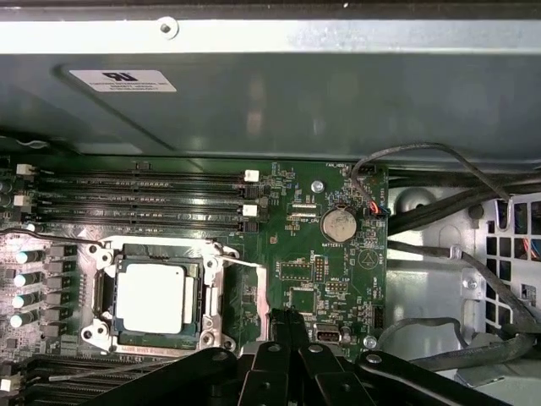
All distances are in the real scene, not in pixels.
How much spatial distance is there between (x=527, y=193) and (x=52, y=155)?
0.969 feet

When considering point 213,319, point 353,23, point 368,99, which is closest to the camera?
point 353,23

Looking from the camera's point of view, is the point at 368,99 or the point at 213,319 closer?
the point at 368,99

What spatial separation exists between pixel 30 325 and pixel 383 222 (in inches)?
9.66

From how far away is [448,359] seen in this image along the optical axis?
13.8 cm

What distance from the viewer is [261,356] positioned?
0.10m

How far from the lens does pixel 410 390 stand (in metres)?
0.10

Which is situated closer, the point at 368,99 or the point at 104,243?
the point at 368,99

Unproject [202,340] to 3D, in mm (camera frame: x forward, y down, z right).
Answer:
(207, 81, -41)

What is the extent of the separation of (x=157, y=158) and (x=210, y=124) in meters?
0.08

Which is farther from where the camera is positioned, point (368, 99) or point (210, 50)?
point (368, 99)

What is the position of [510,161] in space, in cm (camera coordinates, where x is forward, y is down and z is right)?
(19.6, -2.8, 14.3)

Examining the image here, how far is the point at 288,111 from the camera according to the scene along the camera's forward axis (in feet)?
0.43

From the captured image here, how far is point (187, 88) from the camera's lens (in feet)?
0.38

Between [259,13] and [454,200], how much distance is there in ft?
0.63

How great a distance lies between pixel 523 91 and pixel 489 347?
97mm

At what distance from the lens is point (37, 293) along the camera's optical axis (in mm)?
227

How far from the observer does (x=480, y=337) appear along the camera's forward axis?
0.16 metres

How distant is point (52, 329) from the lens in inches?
8.56

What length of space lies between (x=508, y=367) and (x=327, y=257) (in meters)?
0.10

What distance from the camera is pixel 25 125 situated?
0.570 ft

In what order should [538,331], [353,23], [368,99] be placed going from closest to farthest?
1. [353,23]
2. [368,99]
3. [538,331]

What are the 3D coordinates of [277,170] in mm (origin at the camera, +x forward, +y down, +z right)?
(218, -25, 6)
